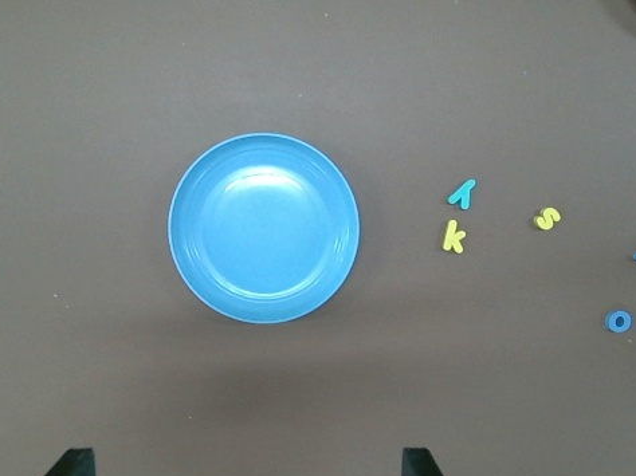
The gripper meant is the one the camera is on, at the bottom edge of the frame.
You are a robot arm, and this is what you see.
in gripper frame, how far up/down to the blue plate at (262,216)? 3.0 in up
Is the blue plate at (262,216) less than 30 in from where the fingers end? yes
